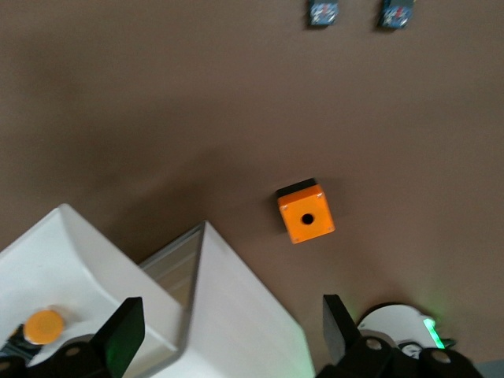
Work out how far the gripper fingertips are from the yellow button at (44, 326). Use a full sentence. -> Measured at the fingertips, my distance to the yellow button at (44, 326) is 307mm.
